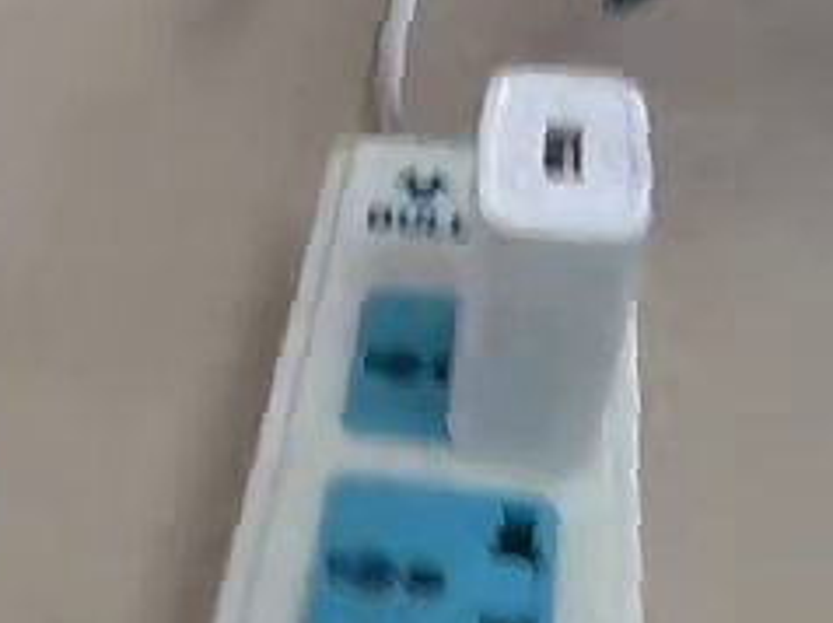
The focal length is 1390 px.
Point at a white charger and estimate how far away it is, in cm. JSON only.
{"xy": [561, 148], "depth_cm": 19.0}
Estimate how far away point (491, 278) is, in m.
0.186
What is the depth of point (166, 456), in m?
0.255
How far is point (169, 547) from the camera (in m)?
0.241
